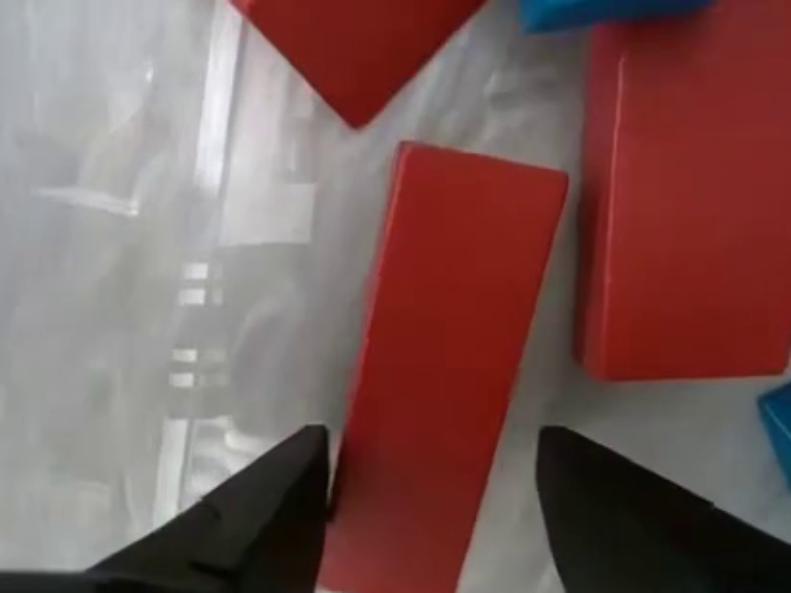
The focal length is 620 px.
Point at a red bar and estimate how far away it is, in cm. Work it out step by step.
Pixel: (440, 365)
Opposite edges: (357, 362), (511, 395)
Span in the image = sqrt((511 - 357)^2 + (395 - 362)^2) = 157 px
Real span ≈ 2.4 cm
Depth = focal length * real span / span in the image = 620 * 2.4 / 157 = 9.5 cm
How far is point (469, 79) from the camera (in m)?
0.097
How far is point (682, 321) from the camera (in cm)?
9.3
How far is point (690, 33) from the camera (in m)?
0.081
